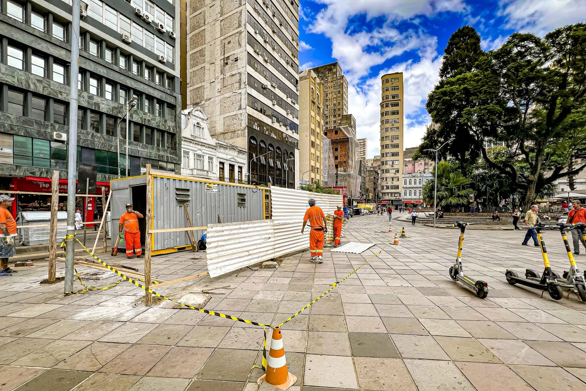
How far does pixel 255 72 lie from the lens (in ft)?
121

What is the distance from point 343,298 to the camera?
4.63 m

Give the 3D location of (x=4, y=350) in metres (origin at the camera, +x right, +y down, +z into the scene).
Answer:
(-3.42, 1.84, 3.09)

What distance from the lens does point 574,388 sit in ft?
7.34

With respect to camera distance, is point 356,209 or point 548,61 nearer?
point 548,61

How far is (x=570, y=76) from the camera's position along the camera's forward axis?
20247mm

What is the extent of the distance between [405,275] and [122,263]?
8.20 m

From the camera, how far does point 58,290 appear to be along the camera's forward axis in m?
5.31

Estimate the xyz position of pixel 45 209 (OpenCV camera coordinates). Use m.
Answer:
(-15.77, 0.90, 16.49)

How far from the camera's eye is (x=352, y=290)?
16.7 feet

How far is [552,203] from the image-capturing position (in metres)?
45.3

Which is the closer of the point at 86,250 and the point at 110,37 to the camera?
the point at 86,250

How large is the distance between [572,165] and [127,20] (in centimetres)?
4866

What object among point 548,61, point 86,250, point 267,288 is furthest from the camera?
point 548,61

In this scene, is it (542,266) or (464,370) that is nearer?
(464,370)

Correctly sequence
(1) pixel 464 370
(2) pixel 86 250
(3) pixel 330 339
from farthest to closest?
1. (2) pixel 86 250
2. (3) pixel 330 339
3. (1) pixel 464 370

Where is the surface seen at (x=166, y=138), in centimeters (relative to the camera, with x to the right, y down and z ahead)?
(-1336, -607, 2714)

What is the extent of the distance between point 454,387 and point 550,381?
3.16 ft

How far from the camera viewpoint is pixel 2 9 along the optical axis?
17.2 m

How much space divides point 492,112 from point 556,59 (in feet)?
18.2

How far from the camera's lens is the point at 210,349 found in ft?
9.89

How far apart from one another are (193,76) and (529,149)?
146 ft

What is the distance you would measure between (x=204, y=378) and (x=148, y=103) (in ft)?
97.6
